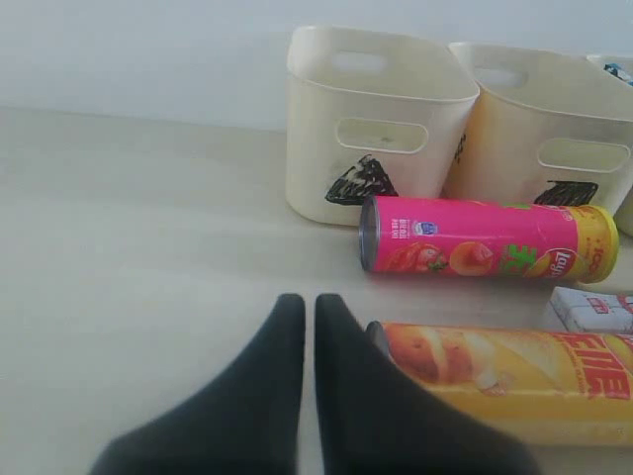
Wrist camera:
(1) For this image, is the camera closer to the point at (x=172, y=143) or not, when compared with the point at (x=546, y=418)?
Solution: No.
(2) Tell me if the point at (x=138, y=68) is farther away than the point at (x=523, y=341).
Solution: Yes.
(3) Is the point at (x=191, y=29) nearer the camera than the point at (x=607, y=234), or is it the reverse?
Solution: It's the point at (x=607, y=234).
